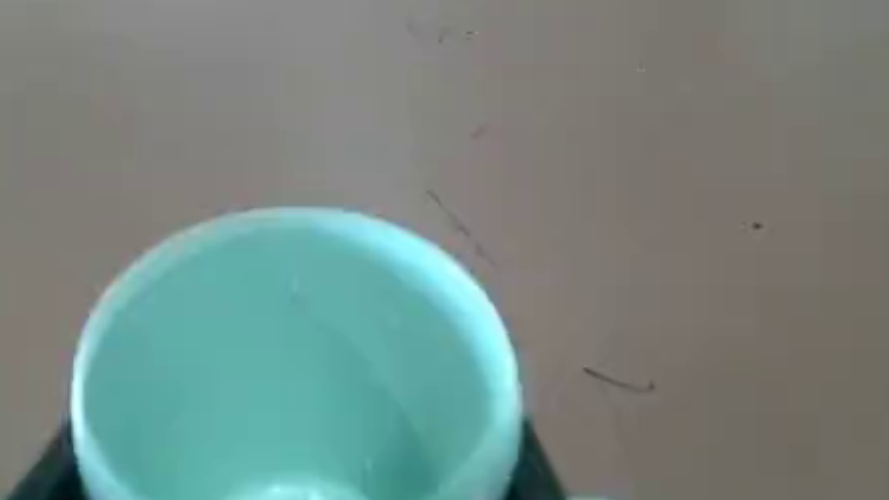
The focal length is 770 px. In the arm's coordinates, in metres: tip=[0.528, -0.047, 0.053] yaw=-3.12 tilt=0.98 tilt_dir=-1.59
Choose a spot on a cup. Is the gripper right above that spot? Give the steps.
Cup: pixel (298, 399)
Where the gripper would land: (301, 488)
Gap right in the picture: about -0.002 m
Gap up in the picture: about 0.007 m
Picture right, in the arm's axes = (cos(yaw), sin(yaw)) = (cos(-3.12), sin(-3.12)) = (-1.000, -0.022)
Picture up, in the arm's axes = (-sin(yaw), cos(yaw)) = (0.022, -1.000)
Move = gap right * picture right + gap up * picture up = -0.002 * (-1.000, -0.022) + 0.007 * (0.022, -1.000) = (0.002, -0.007) m
Target = tip + move = (0.528, -0.047) + (0.002, -0.007) = (0.530, -0.054) m
Distance to move = sqrt(0.002^2 + (-0.007)^2) = 0.007 m
Lined up (within 0.02 m)? 0.007 < 0.02, so yes
